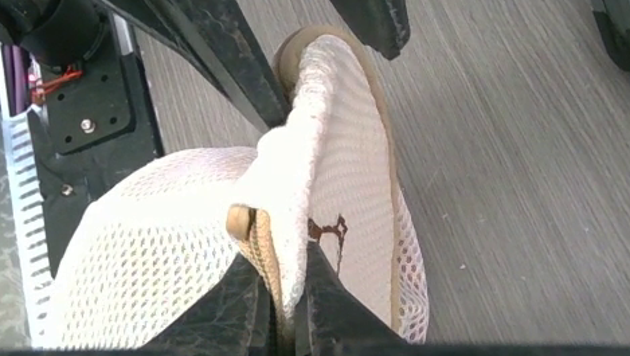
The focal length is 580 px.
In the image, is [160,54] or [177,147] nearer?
[177,147]

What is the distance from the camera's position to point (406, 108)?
16.22 inches

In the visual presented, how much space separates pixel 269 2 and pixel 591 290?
311mm

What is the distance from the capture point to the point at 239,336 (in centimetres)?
8.4

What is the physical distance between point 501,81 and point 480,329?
168mm

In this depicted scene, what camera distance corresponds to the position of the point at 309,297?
102mm

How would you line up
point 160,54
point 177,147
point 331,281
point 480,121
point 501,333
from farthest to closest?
point 160,54
point 177,147
point 480,121
point 501,333
point 331,281

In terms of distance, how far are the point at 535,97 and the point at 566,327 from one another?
0.150 m

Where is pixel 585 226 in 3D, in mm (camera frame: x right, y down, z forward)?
(167, 30, 363)

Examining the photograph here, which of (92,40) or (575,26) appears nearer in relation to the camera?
(575,26)

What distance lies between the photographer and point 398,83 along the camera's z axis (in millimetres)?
419

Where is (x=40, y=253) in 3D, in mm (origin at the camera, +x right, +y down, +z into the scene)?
(-209, 57, 434)

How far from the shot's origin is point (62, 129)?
457 millimetres

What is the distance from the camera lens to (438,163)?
15.55 inches

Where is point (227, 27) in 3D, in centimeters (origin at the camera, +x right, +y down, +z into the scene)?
(-1.6, -2.8, 10.9)

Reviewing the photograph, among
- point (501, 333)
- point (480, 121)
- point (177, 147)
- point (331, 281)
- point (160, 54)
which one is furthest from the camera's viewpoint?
point (160, 54)

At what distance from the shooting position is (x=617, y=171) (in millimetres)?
369

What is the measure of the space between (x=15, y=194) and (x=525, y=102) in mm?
391

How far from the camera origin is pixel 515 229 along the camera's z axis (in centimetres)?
37.2

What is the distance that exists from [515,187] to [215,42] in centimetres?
31.0

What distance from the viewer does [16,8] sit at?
1.243ft

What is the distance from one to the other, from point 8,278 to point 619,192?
1.424 feet

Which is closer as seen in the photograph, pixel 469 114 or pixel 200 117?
pixel 469 114
